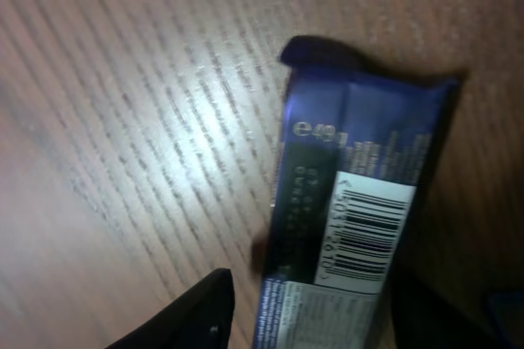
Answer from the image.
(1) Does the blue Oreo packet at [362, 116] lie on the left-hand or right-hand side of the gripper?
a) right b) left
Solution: a
